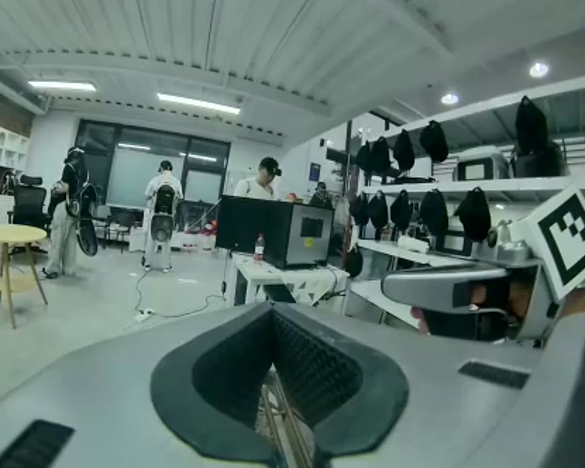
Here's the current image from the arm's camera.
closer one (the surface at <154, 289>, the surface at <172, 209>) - The surface at <154, 289>
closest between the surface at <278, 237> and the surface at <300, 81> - The surface at <278, 237>
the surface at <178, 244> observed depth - 3.82 m
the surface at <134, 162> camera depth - 3.59 m
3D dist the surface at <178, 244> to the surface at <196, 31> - 3.56 m
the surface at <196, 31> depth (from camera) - 1.43 m
